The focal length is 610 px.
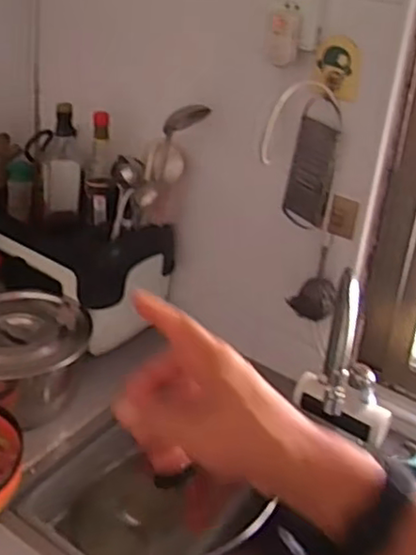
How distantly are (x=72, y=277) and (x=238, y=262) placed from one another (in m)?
0.293

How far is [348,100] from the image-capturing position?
89.7 cm

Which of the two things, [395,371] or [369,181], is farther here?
[395,371]

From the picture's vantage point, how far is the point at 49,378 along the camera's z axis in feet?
3.333

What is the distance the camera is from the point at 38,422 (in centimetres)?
102.5

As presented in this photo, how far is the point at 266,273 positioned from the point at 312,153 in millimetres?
249

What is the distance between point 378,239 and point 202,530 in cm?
52.6

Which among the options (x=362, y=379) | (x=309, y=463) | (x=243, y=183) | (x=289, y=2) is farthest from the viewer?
(x=243, y=183)

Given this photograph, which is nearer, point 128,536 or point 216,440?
point 216,440

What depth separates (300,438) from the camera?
37.6 cm

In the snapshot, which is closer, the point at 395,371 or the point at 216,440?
the point at 216,440

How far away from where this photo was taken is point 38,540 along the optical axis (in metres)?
0.874

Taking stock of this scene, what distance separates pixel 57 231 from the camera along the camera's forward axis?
116.5cm

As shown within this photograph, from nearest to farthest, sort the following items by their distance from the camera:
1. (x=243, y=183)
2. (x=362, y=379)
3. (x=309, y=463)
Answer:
(x=309, y=463) → (x=362, y=379) → (x=243, y=183)

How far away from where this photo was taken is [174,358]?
1.468 ft

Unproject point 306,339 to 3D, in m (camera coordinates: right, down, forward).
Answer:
(0.172, 0.103, 1.069)

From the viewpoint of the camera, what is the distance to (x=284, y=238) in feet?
3.428

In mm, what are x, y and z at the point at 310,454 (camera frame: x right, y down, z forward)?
(60, 101, 370)

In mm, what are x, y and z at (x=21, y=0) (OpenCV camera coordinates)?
(-365, -541, 1159)

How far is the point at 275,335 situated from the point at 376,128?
41.9 cm

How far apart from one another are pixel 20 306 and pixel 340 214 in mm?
587

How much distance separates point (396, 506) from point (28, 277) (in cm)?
96.9

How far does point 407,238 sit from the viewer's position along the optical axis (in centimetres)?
98.3
